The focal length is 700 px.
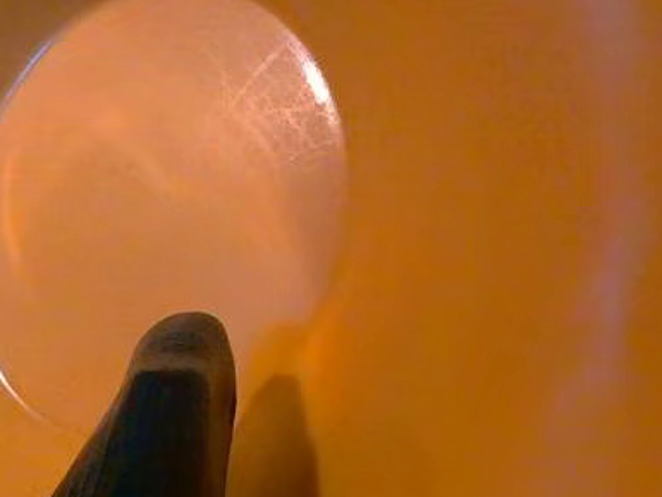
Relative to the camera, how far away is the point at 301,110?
12.7cm

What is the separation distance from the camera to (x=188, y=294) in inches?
5.13

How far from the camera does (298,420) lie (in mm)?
97

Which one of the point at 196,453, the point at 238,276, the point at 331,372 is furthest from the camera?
the point at 238,276

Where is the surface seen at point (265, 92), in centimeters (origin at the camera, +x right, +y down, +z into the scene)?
(-1.3, -2.9, 13.0)

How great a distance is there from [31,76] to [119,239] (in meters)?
0.046

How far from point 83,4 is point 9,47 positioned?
2.1 cm

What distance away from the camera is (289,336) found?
117 millimetres

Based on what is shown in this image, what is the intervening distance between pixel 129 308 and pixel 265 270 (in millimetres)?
32

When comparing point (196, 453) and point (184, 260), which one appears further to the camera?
point (184, 260)

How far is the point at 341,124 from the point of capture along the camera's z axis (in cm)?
12.3

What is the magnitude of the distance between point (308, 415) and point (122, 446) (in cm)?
3.8

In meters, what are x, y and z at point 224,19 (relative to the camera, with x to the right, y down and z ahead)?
(-0.021, -0.044, 0.134)

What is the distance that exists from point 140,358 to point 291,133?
0.186ft

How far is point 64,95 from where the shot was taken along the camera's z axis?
0.482 feet

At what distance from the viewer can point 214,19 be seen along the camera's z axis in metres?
0.135

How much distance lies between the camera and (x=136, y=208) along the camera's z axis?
13.8 centimetres

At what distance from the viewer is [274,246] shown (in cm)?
12.5

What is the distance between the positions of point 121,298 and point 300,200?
43 millimetres

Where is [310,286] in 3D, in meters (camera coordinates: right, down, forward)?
(-0.004, 0.007, 0.119)

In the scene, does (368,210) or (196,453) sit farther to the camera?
(368,210)

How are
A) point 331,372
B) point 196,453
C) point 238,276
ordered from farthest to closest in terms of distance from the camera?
point 238,276, point 331,372, point 196,453

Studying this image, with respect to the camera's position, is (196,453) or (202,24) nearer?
(196,453)
